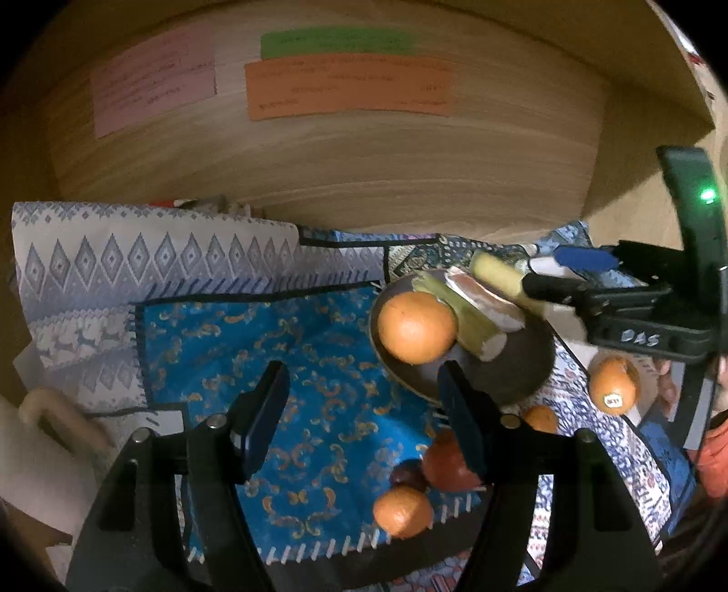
- How much distance separates the camera from the plate at 514,373 (centimetres)? A rough figure will do.
- The depth of the plate at 514,373 is 23 centimetres.
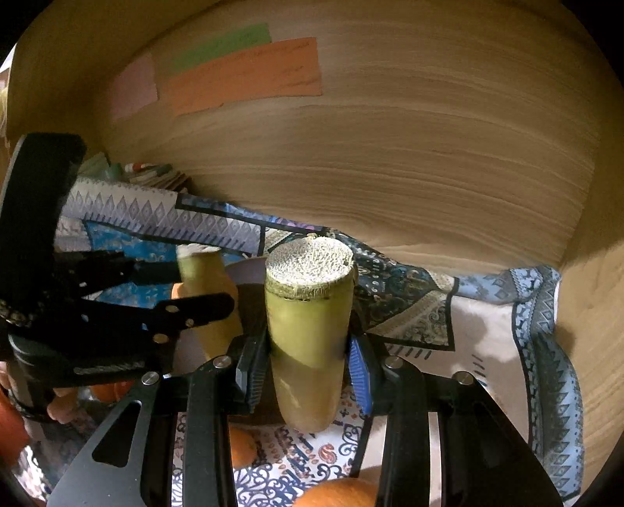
- How much distance separates the camera from the wooden wall at 429,156 (centimetres)? A rough figure will do.
- The depth of the wooden wall at 429,156 is 19 centimetres.
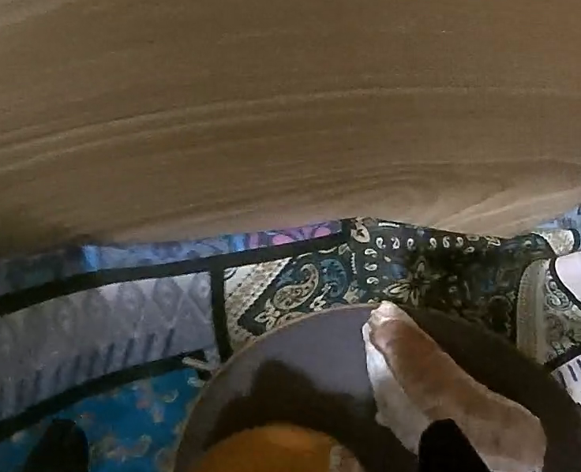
- How much distance separates the camera from the point at 529,159 (centimetres)? A rough figure will do.
- The depth of the point at 529,159 is 29 centimetres.
